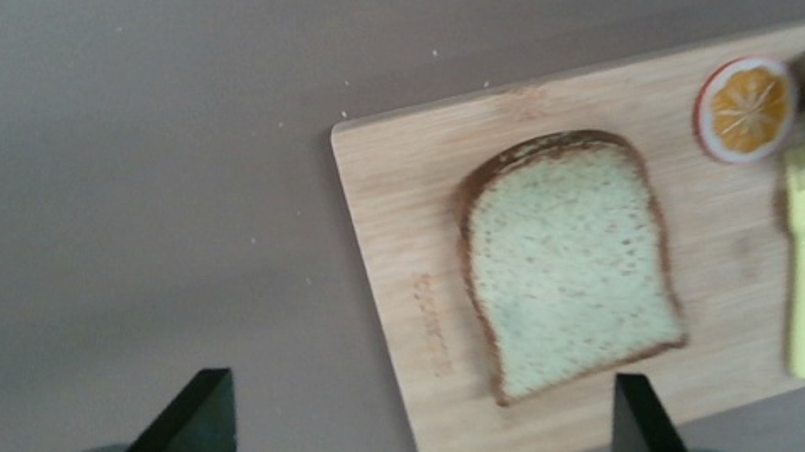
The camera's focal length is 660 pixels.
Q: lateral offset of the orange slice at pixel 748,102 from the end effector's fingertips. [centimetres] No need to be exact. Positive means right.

16

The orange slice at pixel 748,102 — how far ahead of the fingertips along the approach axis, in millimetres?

186

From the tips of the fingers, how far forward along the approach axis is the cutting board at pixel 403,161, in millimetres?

168

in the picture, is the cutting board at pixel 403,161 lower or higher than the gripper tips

higher

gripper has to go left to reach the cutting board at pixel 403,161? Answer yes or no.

yes

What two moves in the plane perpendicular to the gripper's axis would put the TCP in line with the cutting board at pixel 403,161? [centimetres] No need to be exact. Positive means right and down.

[-2, -4]

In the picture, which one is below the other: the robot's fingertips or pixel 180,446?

pixel 180,446

